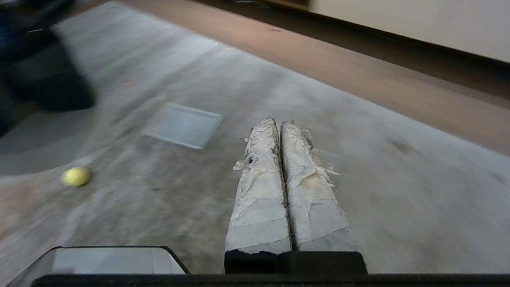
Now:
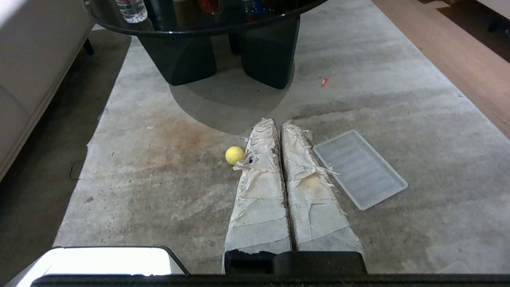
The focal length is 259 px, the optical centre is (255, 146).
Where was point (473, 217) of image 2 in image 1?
[345, 143]
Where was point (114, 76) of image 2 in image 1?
out of view
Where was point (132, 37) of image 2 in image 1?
out of view
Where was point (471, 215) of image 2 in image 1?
[343, 142]
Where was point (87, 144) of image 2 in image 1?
out of view
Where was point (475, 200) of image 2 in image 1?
[344, 130]
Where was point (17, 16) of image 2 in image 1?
out of view
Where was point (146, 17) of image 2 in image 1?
out of view
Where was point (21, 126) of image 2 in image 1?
out of view
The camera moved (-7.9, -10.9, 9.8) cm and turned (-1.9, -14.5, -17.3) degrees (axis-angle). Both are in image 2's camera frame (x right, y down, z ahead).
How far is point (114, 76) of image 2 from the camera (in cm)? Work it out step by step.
Match in image 1: out of view, so can't triangulate
Depth by eye ≈ 133.3 cm
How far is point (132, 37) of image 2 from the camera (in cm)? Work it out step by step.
Match in image 1: out of view, so can't triangulate
Depth by eye ≈ 157.3 cm
